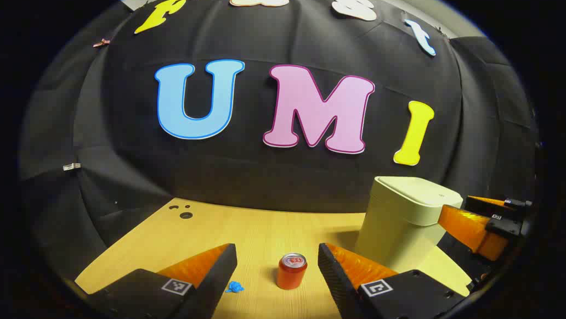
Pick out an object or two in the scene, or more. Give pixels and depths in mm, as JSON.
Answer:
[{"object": "pop can", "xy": [292, 271], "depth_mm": 288}]

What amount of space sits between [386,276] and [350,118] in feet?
1.84

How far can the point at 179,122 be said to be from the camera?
0.52 m

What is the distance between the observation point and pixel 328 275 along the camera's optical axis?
10.5 centimetres

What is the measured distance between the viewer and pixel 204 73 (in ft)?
1.56

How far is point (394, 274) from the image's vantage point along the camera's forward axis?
7.2cm

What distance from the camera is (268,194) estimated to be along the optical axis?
64.4cm

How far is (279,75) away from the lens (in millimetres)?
502

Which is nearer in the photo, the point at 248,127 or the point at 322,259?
the point at 322,259

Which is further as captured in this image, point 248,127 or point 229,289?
point 248,127

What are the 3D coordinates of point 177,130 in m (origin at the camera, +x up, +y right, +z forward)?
(0.119, -0.367, 0.529)

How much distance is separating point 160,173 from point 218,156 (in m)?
0.28

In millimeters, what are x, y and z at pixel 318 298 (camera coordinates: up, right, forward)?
(-359, 88, 276)

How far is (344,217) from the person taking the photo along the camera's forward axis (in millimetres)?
676

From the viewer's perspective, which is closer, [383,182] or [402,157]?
[383,182]

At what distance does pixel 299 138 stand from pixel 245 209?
0.39 meters

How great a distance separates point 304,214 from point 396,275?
642 millimetres

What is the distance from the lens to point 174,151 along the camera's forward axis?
55.9 centimetres
